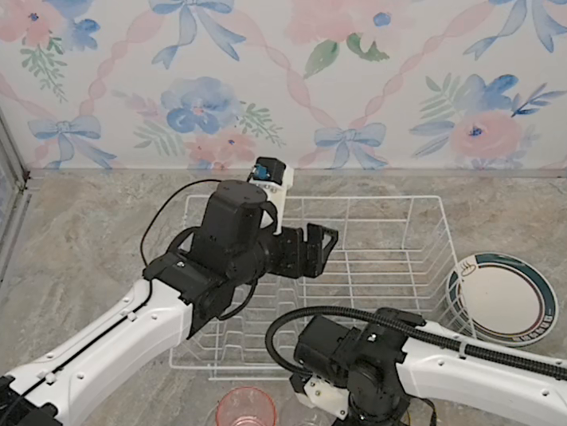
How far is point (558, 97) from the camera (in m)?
1.121
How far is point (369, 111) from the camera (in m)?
1.157
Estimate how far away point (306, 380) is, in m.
0.770
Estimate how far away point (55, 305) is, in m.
1.035
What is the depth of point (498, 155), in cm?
124.3
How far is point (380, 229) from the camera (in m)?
1.142
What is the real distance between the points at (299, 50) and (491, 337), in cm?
58.5
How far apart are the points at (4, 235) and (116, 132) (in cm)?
30.4
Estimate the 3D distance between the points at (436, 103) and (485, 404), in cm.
73.6
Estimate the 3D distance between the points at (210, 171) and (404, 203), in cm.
40.5
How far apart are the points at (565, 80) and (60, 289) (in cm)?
99.4
